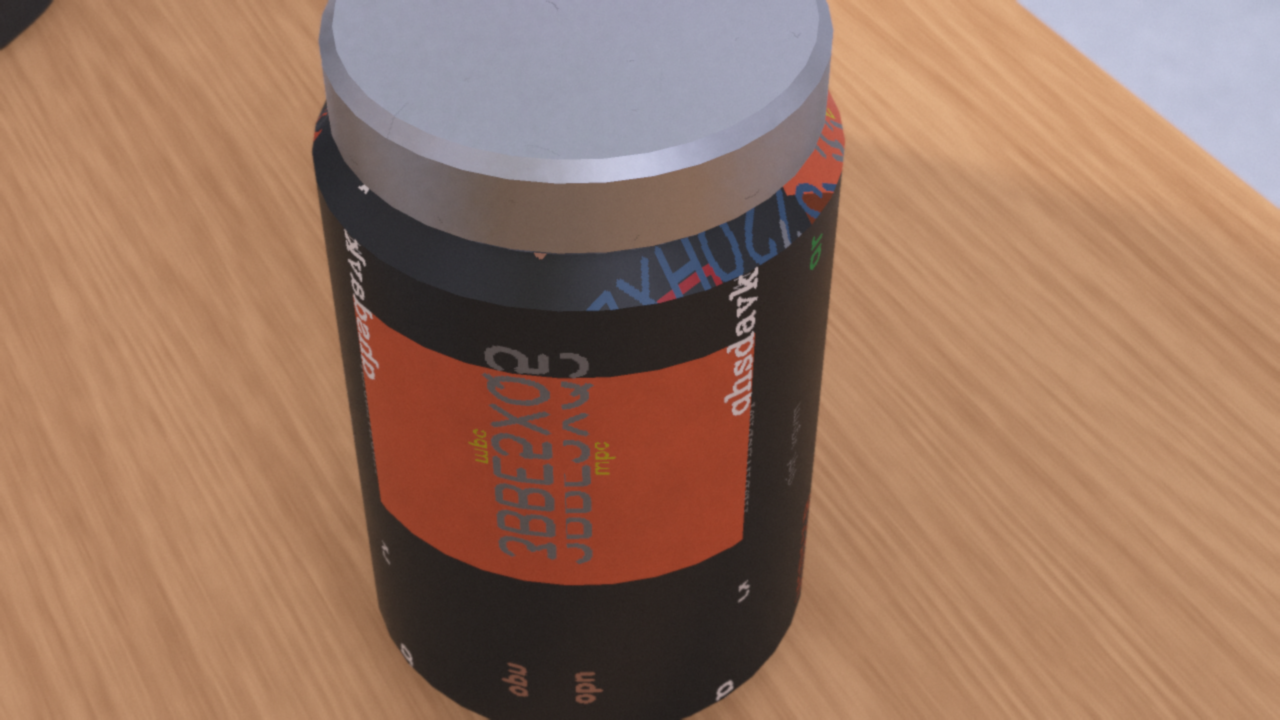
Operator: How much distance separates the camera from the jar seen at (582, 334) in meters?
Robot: 0.240 metres
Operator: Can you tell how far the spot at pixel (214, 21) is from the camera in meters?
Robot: 0.454 metres
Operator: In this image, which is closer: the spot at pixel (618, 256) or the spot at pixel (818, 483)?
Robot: the spot at pixel (618, 256)
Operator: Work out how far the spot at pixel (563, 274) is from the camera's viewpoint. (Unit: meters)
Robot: 0.237 metres
